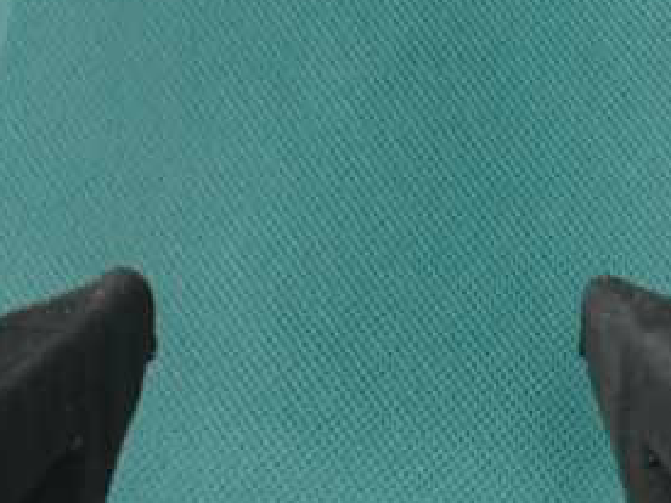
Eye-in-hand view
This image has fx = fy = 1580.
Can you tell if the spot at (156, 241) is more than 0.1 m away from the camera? yes
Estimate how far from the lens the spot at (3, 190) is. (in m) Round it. 0.26 m
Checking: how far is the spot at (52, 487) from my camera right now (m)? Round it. 0.13 m
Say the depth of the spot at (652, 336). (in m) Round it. 0.13 m
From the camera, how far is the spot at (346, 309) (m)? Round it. 0.26 m
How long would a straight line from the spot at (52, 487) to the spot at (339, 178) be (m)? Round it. 0.14 m
